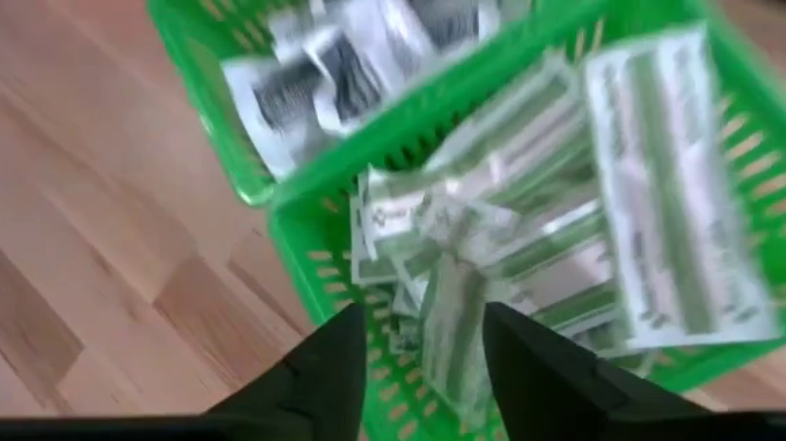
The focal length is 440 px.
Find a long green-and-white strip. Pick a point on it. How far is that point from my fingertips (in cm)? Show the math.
Where the fingertips would meet: at (431, 317), depth ≈ 10.9 cm
Long green-and-white strip: at (674, 183), depth ≈ 12.3 cm
Ahead = object depth - fingertip depth = 12.3 - 10.9 = 1.4 cm
Right of the fingertips ≈ 7.1 cm
Down from the fingertips ≈ -3.5 cm
Total distance = sqrt(ahead^2 + right^2 + down^2) = sqrt(1.4^2 + 7.1^2 + (-3.5)^2) = 8.0 cm
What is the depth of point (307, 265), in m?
0.154
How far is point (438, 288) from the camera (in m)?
0.147
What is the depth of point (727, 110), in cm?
13.1
